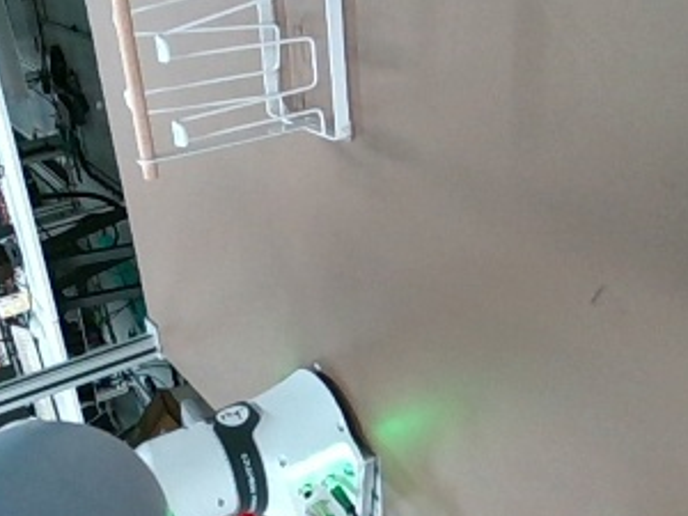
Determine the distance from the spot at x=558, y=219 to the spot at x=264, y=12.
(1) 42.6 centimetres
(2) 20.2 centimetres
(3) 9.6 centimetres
1
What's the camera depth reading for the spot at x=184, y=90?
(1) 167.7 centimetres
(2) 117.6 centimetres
2
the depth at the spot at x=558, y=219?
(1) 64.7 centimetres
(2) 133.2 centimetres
1
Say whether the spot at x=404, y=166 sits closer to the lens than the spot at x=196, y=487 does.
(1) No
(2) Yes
2
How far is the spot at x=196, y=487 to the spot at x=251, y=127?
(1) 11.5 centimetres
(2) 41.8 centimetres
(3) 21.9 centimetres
2
